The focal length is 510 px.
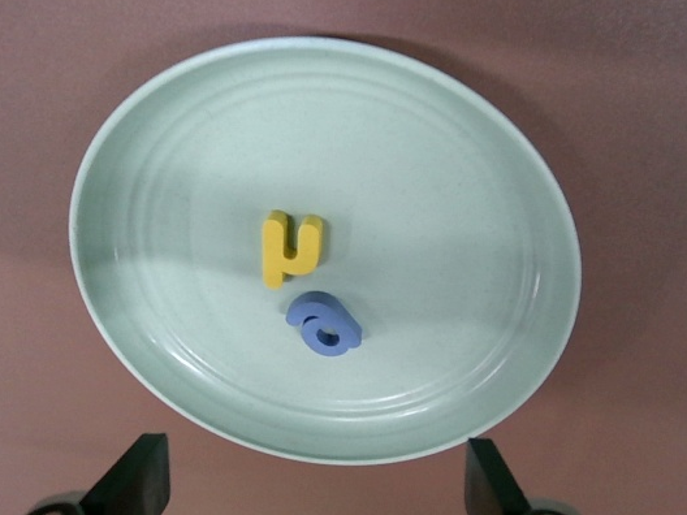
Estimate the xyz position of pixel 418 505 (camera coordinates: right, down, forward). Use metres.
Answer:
(0.047, 0.157, 0.312)

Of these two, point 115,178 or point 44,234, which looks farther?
point 44,234

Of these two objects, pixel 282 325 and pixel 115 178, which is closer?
pixel 115 178

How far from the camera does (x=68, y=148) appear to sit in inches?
8.21

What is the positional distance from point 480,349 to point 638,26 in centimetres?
13.4

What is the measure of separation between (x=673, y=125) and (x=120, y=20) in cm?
19.7

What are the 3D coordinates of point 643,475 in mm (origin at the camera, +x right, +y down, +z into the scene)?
(167, 121, 273)

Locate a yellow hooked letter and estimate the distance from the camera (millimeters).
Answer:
(275, 251), 205 millimeters

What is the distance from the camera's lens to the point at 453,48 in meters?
0.17

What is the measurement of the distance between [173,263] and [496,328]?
0.14 meters

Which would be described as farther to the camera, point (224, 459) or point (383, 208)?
point (224, 459)

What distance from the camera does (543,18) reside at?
163mm

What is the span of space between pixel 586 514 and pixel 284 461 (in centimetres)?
18.7

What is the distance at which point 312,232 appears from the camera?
201 mm

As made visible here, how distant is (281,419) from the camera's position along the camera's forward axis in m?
0.26

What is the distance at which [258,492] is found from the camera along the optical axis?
32.6cm

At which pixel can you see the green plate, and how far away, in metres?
(450, 176), 0.187 metres

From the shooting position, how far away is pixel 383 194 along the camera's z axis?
19.6 centimetres

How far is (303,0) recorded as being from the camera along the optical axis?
0.553ft
